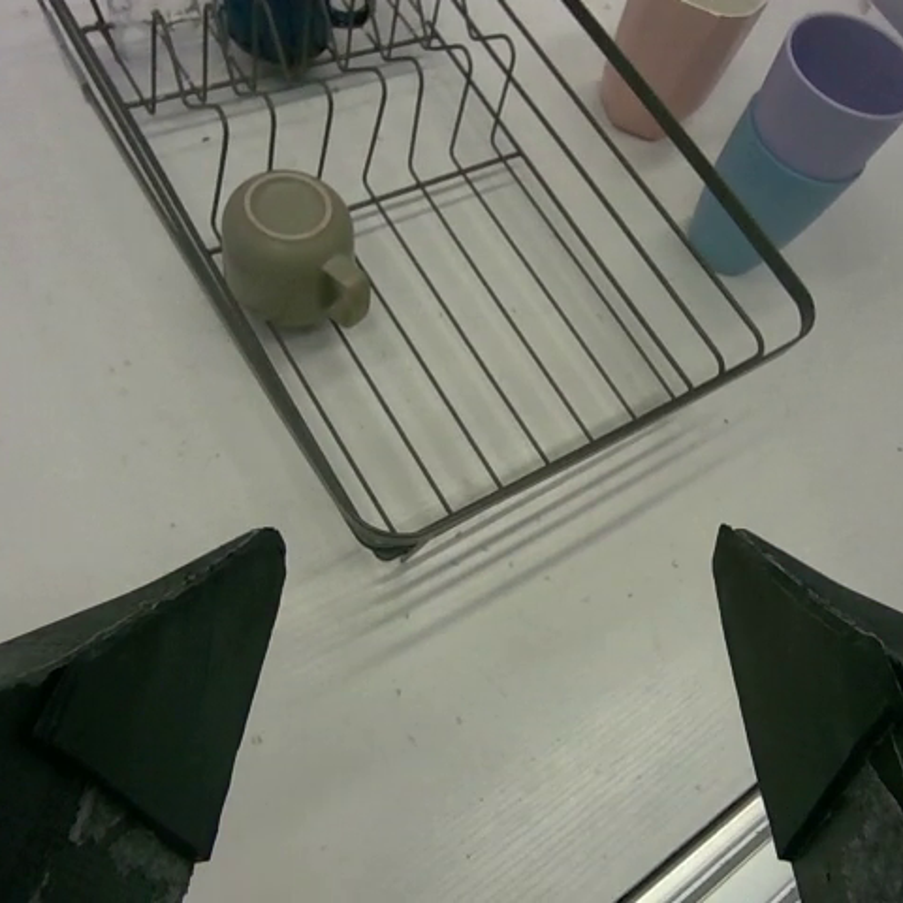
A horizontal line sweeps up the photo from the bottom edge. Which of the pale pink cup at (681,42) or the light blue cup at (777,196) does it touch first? the light blue cup
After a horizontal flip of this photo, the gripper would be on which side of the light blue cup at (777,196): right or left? right
